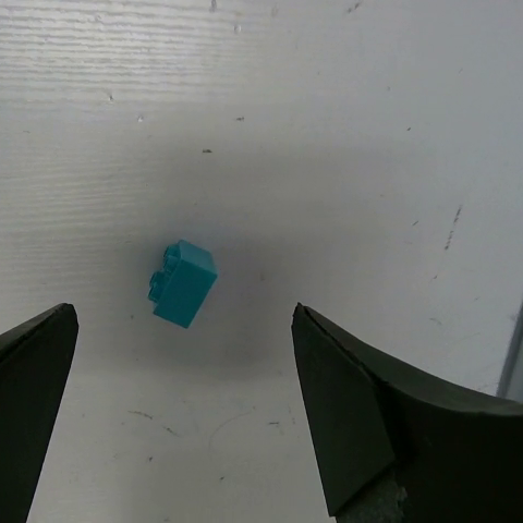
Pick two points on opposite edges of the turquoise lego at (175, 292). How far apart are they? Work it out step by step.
Real size ~ 4.1 cm
Opposite edges: (162, 318), (199, 248)
Size in the image = sqrt((199 - 162)**2 + (318 - 248)**2) = 79 px
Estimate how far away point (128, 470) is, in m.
0.278
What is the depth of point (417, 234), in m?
0.236
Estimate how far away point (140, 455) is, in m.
0.275
